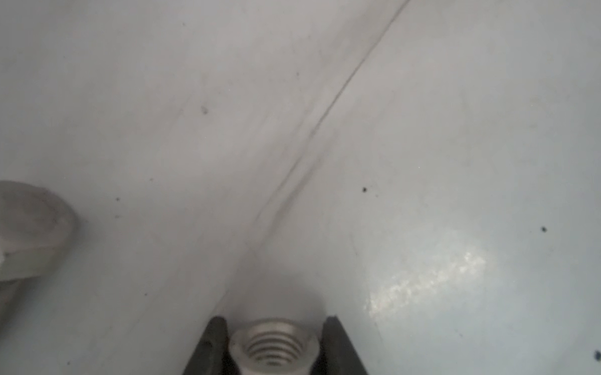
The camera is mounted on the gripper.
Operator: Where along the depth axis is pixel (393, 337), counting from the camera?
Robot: Pixel (393, 337) is at a depth of 10.6 centimeters.
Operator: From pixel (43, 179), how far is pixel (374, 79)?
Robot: Between pixel (43, 179) and pixel (374, 79), the distance is 9.6 centimeters.
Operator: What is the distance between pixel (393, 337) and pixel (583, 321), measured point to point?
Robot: In the real scene, pixel (393, 337) and pixel (583, 321) are separated by 5.5 centimeters, point to point.
